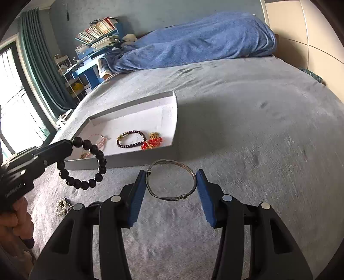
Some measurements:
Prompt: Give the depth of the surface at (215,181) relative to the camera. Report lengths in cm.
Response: 16.1cm

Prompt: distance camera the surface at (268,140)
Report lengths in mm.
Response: 177mm

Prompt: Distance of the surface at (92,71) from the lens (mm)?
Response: 1563mm

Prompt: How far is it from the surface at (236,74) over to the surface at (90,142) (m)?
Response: 0.518m

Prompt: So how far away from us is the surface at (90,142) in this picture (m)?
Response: 0.158m

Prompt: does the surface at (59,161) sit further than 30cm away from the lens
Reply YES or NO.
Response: NO

